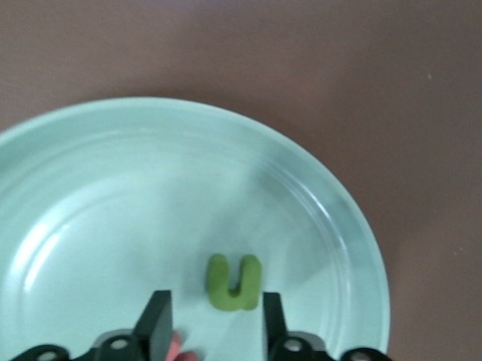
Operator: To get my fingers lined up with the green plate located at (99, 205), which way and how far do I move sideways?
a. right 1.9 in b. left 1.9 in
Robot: b
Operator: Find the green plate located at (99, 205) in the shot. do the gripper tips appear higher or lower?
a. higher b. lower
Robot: b
